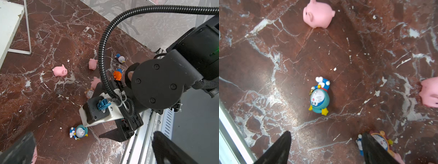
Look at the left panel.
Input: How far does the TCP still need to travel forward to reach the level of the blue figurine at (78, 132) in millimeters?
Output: 152 millimeters.
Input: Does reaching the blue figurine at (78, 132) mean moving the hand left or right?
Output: Left.
